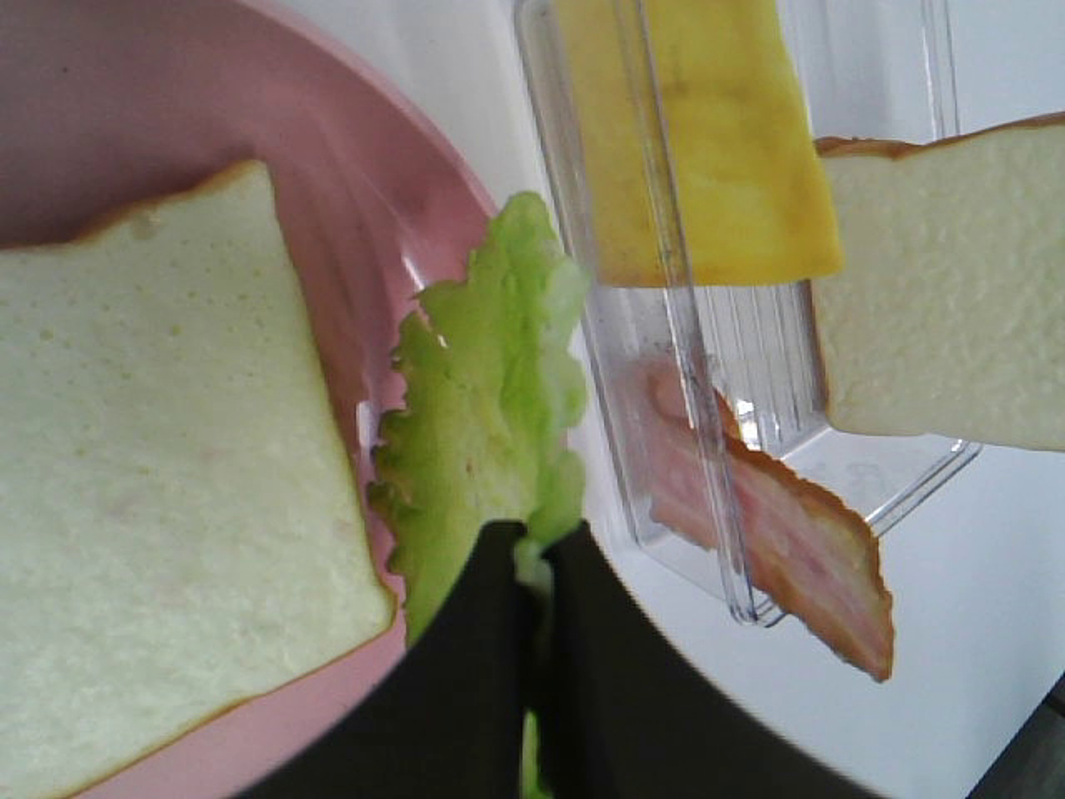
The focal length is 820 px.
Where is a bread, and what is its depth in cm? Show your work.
Pixel: (165, 483)
Edges: (65, 247), (201, 719)
Apparent size = √((201 - 65)² + (719 - 247)²) = 491 px
Real size ≈ 9.5 cm
Depth = focal length · real size / apparent size = 820 · 9.5 / 491 = 15.9 cm
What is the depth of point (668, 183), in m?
0.193
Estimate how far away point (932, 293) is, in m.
0.267
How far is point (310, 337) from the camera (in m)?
0.172
